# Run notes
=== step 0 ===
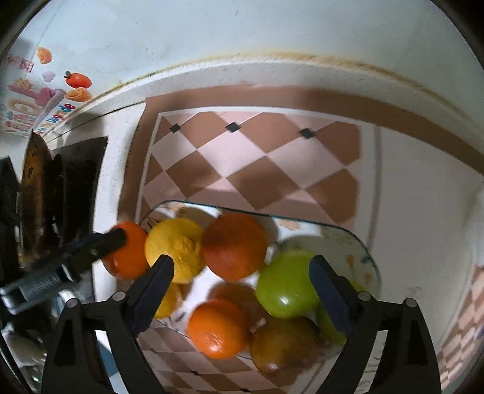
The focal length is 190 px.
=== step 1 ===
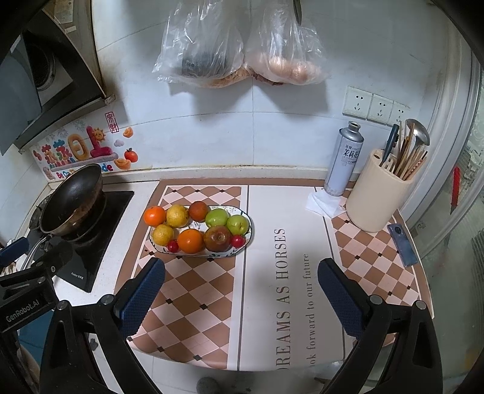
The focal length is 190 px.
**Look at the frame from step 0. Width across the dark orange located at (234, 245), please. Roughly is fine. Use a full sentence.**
The physical width of the dark orange located at (234, 245) comes out to 50 millimeters.

